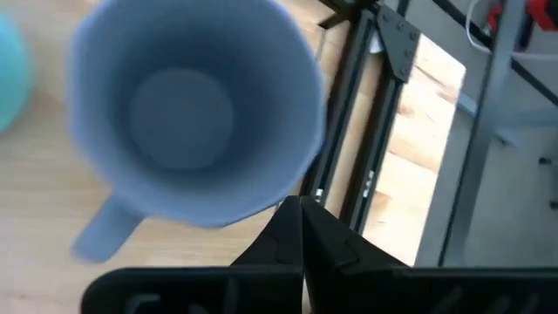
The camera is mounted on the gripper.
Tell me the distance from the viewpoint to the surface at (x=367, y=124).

304 millimetres.

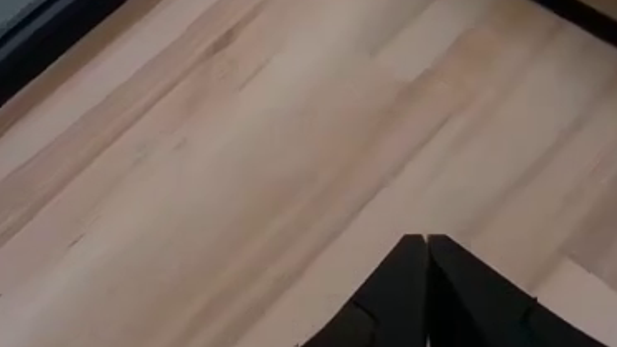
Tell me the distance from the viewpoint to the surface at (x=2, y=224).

266 millimetres.

